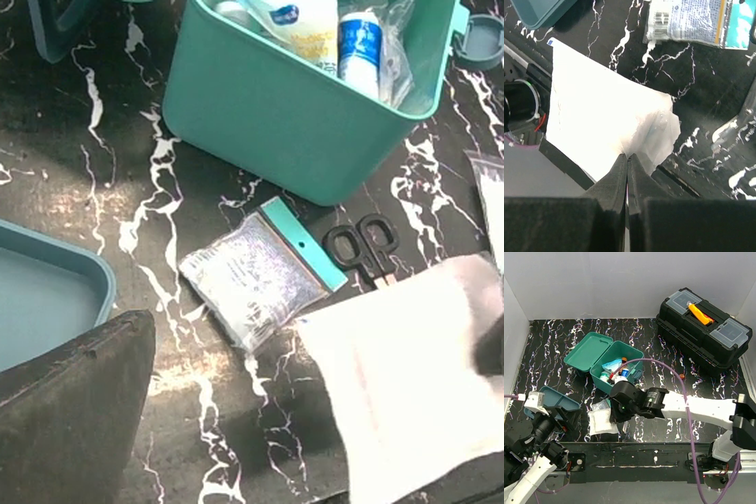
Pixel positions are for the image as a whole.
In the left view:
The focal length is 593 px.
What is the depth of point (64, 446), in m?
0.101
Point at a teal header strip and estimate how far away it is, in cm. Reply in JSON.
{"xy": [302, 244], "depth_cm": 41.8}
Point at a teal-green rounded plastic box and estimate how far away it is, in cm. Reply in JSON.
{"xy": [300, 129], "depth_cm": 36.6}
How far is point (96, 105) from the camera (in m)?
0.399
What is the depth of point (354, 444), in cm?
25.3
